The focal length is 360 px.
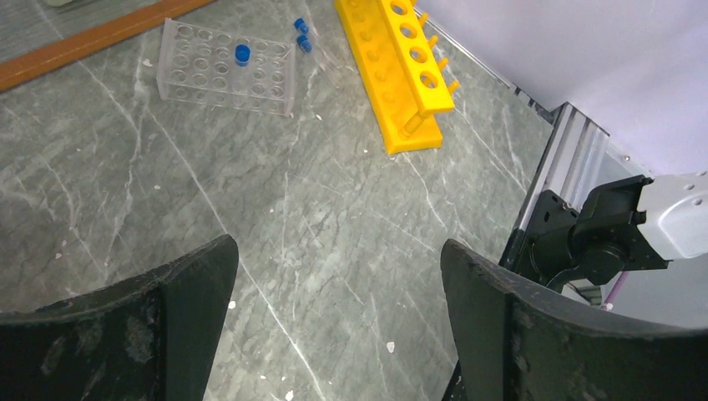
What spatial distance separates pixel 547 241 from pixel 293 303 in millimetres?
299

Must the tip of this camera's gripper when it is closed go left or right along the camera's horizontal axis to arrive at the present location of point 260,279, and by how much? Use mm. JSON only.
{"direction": "left", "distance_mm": 81}

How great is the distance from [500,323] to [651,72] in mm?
596

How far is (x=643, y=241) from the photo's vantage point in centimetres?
31.8

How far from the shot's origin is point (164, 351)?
0.091 meters

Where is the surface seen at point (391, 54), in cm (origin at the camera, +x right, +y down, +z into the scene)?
(5.2, -19.6, 47.7)

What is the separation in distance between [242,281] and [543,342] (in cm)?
30.4

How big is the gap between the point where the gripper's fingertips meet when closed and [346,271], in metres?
0.229

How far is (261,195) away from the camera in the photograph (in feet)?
1.210

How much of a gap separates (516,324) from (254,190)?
0.321m

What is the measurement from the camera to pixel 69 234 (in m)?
0.302

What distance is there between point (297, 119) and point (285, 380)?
0.271 meters

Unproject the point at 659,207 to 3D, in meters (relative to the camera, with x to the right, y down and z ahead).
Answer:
(0.264, 0.004, 0.307)

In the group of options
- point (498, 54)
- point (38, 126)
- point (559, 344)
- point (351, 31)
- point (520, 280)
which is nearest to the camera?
point (559, 344)

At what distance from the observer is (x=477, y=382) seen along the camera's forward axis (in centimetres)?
10.5

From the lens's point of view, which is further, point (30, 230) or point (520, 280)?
point (30, 230)

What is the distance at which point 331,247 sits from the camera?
1.229 feet

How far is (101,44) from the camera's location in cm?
34.5

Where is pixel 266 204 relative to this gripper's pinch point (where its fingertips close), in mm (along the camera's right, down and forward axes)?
(-82, -16, 218)

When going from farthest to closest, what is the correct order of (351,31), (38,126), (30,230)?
1. (351,31)
2. (38,126)
3. (30,230)

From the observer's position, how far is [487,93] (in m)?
0.536

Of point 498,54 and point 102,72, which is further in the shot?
point 498,54

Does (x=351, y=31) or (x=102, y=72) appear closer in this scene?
(x=102, y=72)

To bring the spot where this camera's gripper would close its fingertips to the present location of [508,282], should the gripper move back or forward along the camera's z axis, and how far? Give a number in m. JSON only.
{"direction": "back", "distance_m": 0.053}

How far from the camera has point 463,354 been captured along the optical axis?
4.66 inches

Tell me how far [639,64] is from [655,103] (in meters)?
0.071

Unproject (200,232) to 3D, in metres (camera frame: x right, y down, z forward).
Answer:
(-0.143, 0.028, 0.337)
